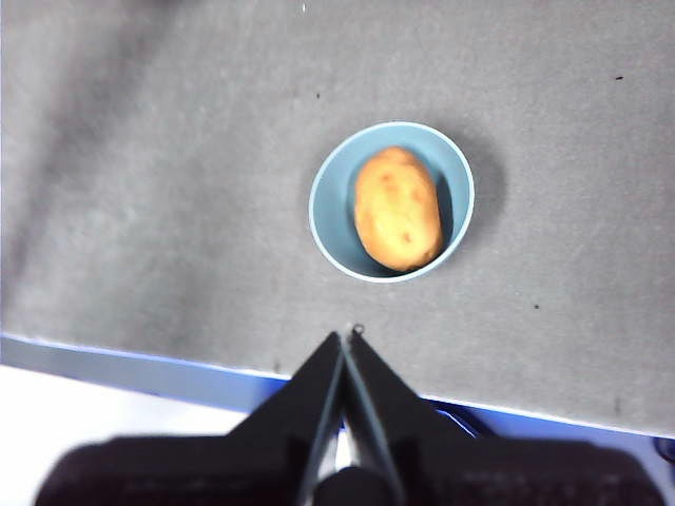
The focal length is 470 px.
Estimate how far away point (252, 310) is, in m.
0.418
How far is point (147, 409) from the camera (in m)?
0.436
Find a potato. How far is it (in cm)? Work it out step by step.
Position in the image: (397, 218)
Opposite edges: (355, 214), (436, 203)
Size in pixels = √((436 − 355)² + (214 − 203)²) = 82 px
Actual size ≈ 5.9 cm
Depth = focal length × actual size / size in pixels = 470 × 5.9 / 82 = 33.8 cm
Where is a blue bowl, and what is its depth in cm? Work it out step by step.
Position in the image: (331, 197)
Opposite edges: (309, 201), (473, 201)
Size in pixels = 473 − 309 = 164 px
Actual size ≈ 12.0 cm
Depth = focal length × actual size / size in pixels = 470 × 12.0 / 164 = 34.4 cm
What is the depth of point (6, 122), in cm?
59.0
